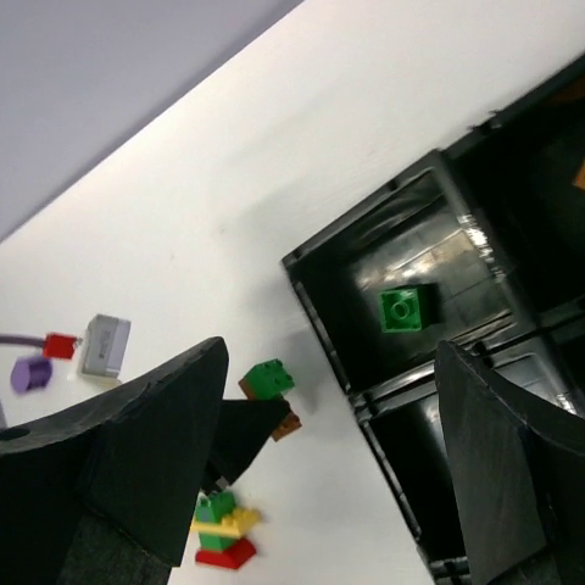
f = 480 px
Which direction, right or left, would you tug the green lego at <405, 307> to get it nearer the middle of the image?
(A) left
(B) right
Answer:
A
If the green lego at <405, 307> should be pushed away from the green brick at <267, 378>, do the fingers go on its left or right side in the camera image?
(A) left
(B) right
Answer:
A
